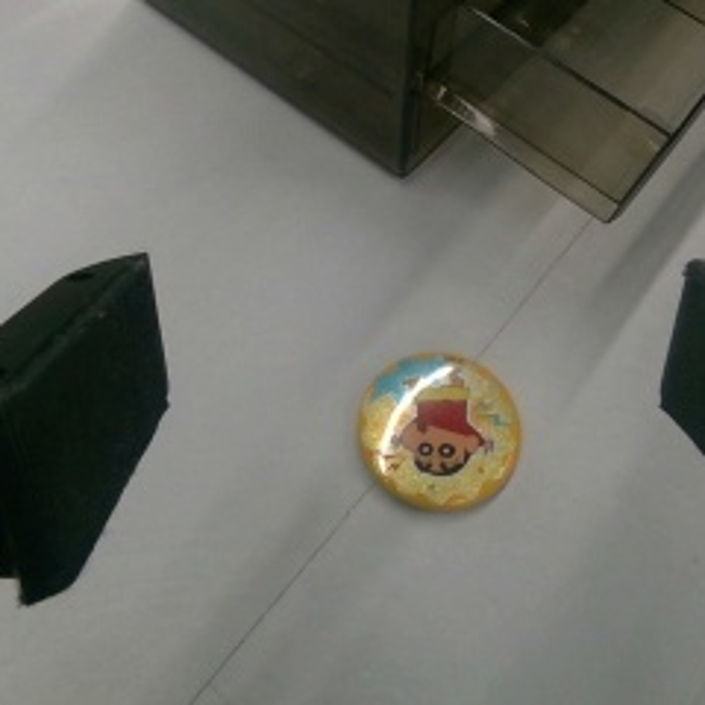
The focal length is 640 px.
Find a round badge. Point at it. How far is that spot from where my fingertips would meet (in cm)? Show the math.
Where the fingertips would meet: pixel (401, 325), depth ~ 10.8 cm
Round badge: pixel (439, 418), depth ~ 17.1 cm
Ahead = object depth - fingertip depth = 17.1 - 10.8 = 6.3 cm
Right of the fingertips ~ 1.3 cm
Down from the fingertips ~ 2.2 cm
Total distance = sqrt(ahead**2 + right**2 + down**2) = sqrt(6.3**2 + 1.3**2 + 2.2**2) = 6.8 cm
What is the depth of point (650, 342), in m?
0.19
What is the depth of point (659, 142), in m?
0.14
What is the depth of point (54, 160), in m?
0.21
